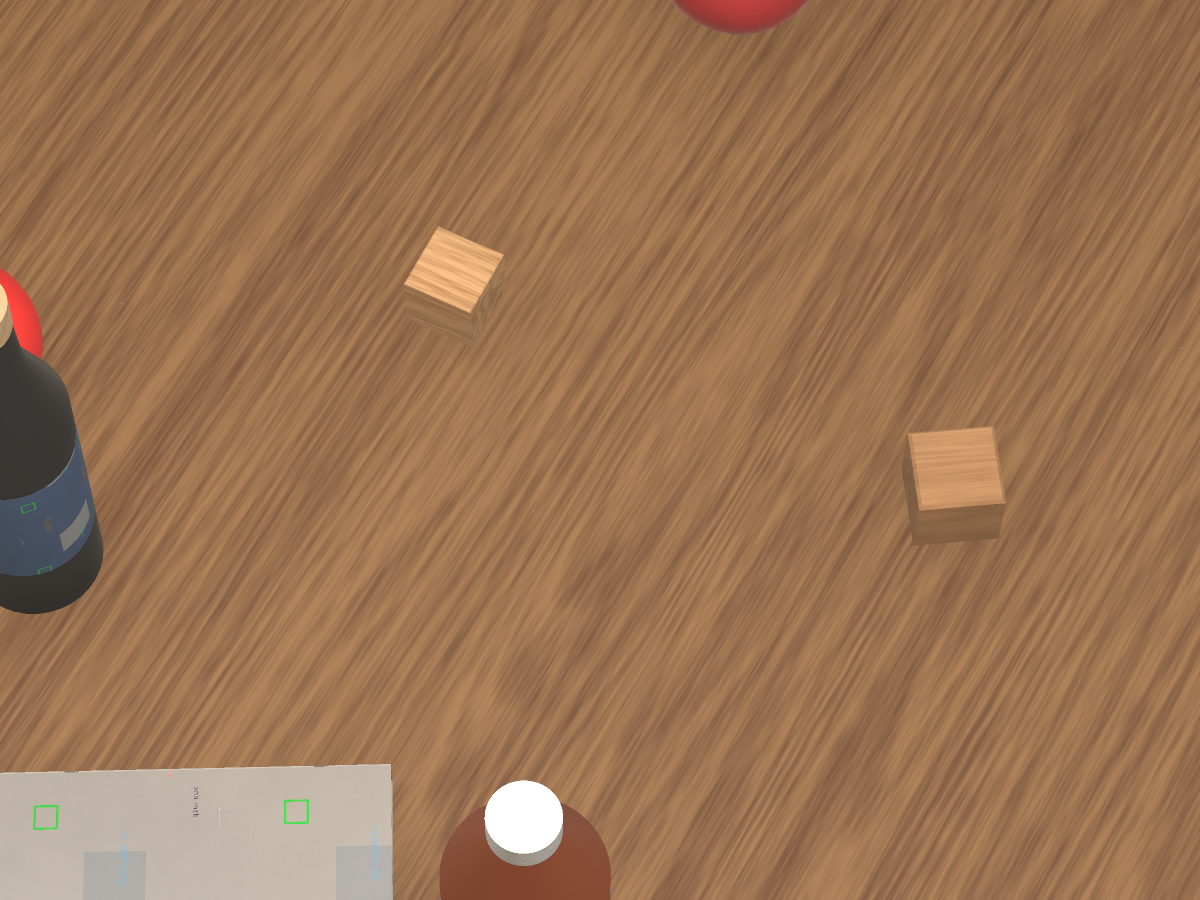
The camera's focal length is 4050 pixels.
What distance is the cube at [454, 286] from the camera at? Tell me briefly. About 1.85 m from the camera.
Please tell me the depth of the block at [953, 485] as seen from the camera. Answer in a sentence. It's 1.80 m away.
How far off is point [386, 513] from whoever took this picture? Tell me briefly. About 1.84 m.
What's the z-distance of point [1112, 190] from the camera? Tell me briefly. Close to 1.92 m.
